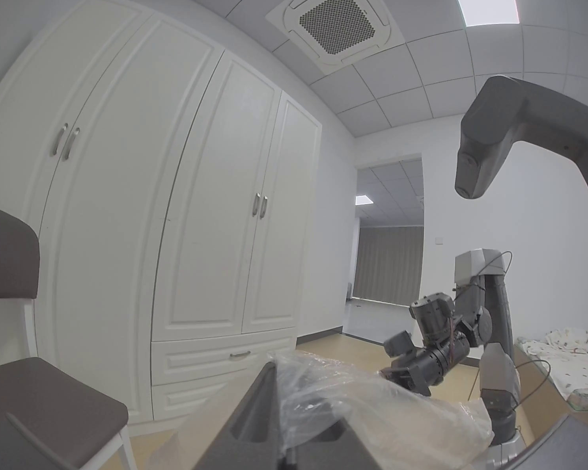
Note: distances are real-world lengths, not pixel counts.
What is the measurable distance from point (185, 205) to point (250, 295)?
48.1 cm

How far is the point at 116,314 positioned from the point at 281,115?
1.196 metres

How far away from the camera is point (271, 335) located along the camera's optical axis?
3.195 feet

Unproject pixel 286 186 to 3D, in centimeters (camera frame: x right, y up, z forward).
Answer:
(-3.7, 25.8, 108.8)

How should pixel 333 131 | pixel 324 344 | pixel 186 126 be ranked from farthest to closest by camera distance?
pixel 333 131, pixel 324 344, pixel 186 126

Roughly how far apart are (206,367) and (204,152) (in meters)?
0.881

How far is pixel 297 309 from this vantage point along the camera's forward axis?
1.129m

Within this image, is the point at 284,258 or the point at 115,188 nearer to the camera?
the point at 115,188

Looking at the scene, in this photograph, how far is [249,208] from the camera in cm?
90.8

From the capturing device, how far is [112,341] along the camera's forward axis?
46.2cm

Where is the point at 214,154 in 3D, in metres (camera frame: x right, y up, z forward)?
(-0.319, 0.337, 0.783)

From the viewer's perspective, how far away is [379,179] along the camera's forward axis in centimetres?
421.3

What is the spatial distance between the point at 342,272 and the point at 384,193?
3073 mm

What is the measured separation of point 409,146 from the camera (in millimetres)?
2435

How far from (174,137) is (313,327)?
2164 mm

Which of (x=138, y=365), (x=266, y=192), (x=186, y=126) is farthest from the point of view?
(x=266, y=192)

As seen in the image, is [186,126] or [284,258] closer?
[186,126]

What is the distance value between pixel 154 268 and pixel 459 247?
2.555 meters

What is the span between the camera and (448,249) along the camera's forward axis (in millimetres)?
1919

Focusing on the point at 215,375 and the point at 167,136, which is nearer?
the point at 167,136

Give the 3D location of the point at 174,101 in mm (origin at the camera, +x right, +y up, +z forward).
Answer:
(-449, 531, 647)

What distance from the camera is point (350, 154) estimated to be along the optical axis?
290.8 cm

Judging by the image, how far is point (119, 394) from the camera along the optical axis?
43.3cm
